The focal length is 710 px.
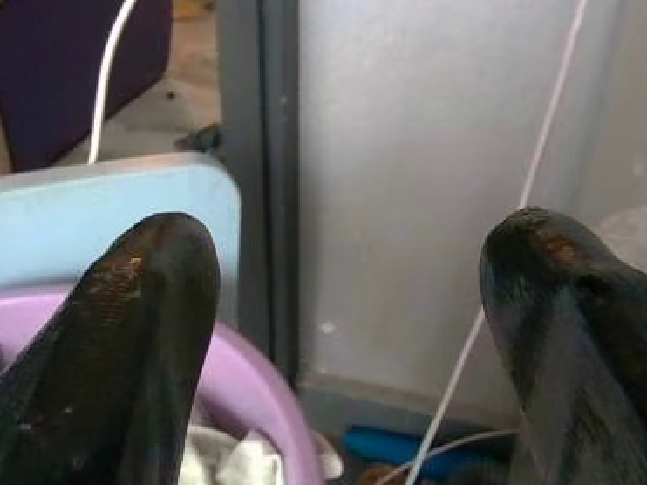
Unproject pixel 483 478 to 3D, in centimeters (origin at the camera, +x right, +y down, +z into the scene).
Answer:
(20.2, 29.9, 92.4)

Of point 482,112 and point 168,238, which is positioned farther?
point 482,112

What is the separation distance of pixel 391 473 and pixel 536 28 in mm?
592

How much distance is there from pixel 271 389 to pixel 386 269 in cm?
55.0

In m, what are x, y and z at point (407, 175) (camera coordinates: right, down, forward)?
(0.099, -0.081, 0.853)

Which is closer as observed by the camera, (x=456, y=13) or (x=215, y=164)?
(x=215, y=164)

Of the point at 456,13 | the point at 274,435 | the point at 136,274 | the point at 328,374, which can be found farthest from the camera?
the point at 328,374

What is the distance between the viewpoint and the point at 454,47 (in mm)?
758

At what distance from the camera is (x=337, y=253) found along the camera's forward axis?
3.067 ft

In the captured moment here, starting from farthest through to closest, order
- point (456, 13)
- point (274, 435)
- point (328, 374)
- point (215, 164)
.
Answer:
point (328, 374) > point (456, 13) > point (215, 164) > point (274, 435)

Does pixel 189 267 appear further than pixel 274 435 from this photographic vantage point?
No

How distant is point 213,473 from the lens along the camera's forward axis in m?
0.378

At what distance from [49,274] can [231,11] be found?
1.253ft

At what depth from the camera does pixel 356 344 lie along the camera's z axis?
1004mm

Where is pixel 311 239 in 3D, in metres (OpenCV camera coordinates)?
(-0.017, -0.004, 0.936)

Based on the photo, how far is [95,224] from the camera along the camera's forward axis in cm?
48.0

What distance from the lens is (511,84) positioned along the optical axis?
0.763 meters

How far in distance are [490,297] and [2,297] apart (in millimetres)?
420

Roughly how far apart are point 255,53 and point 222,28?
1.72 inches

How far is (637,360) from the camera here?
68 millimetres

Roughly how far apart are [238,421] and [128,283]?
1.184ft

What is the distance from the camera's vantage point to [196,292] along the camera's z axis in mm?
90

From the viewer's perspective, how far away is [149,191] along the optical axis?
486mm
